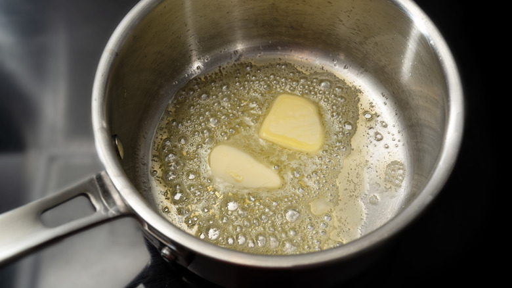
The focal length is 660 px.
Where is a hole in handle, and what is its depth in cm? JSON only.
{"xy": [67, 212], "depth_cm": 27.1}
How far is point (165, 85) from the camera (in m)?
0.30
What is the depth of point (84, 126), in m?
0.30
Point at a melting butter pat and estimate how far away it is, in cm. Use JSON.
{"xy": [241, 168], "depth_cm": 26.8}
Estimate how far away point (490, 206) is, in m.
0.27
